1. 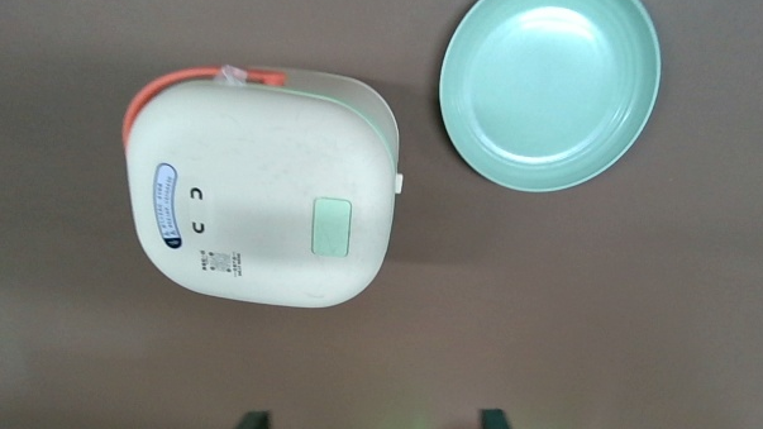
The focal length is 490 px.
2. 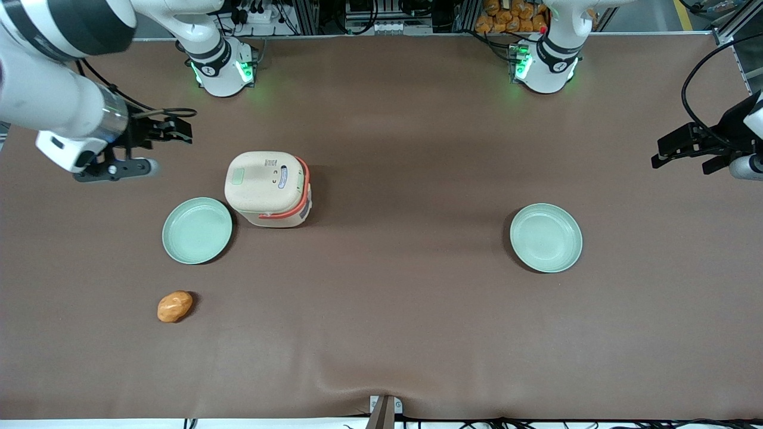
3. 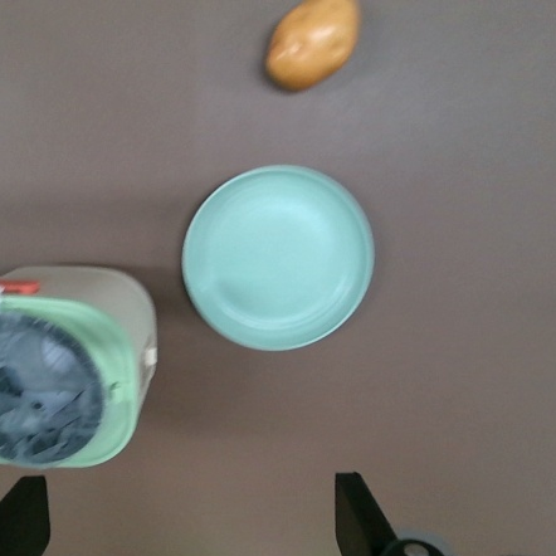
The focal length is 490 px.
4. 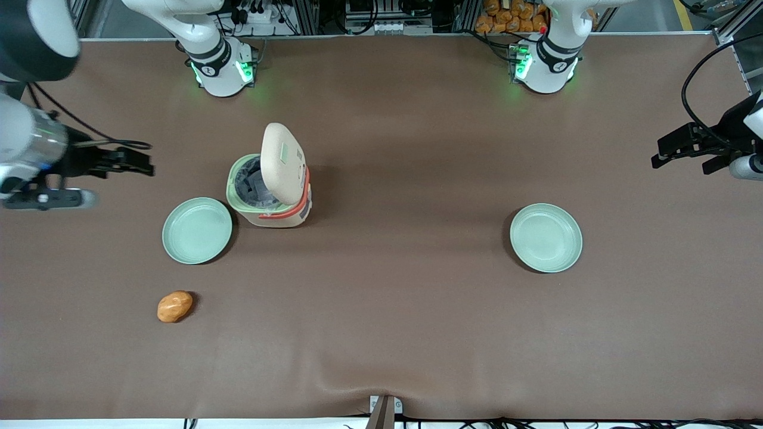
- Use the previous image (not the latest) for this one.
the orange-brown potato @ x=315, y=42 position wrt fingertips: Right by 8.7 cm; up by 24.8 cm; forward by 30.9 cm.
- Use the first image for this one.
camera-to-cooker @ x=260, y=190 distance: 33.0 cm.
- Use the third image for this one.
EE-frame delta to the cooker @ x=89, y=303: Left by 10.7 cm; up by 2.0 cm; forward by 25.6 cm.
